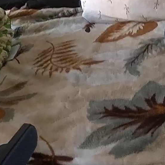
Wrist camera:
For the spot at 10,50 versus the spot at 160,89, the deeper object is the spot at 10,50.
The spot at 162,88 lies at roughly 24.6 centimeters from the camera.
In camera coordinates, the spot at 145,126 has a depth of 20.4 centimeters.
The camera sees the spot at 56,0 at a depth of 53.6 centimeters.
